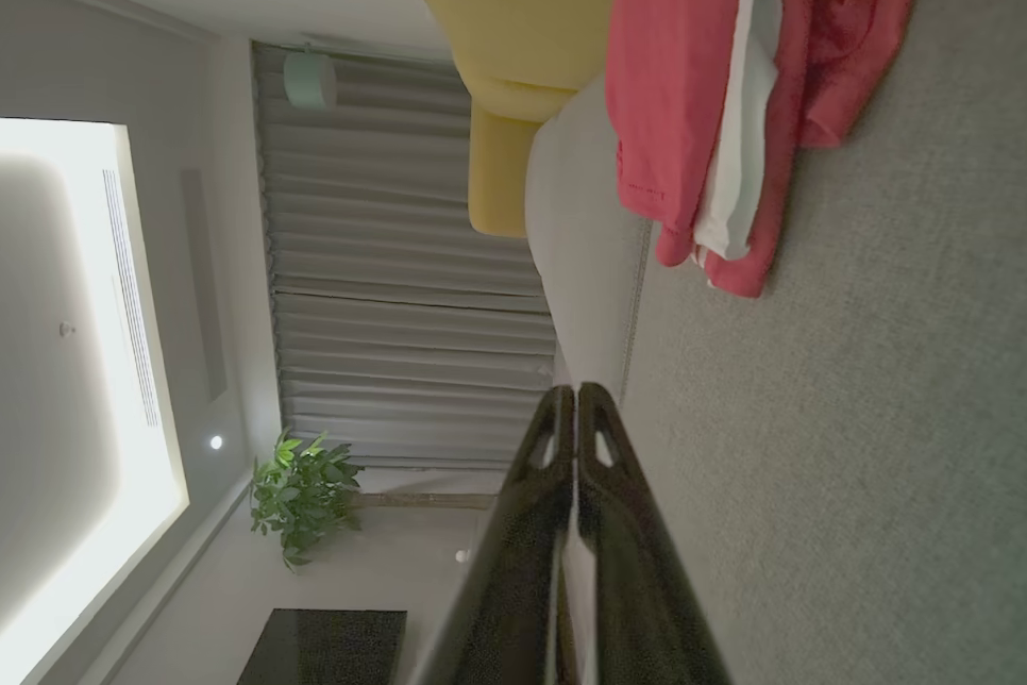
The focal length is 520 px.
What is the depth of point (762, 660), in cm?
19.9
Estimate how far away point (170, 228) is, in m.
3.003
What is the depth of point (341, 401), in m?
4.061
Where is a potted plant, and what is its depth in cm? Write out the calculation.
Location: (307, 475)
Edges: (302, 564), (308, 445)
Size in the image = √((308 - 302)² + (564 - 445)²) = 119 px
Actual size ≈ 74.4 cm
Distance from the camera = focal length × actual size / size in the image = 520 × 74.4 / 119 = 325.1 cm
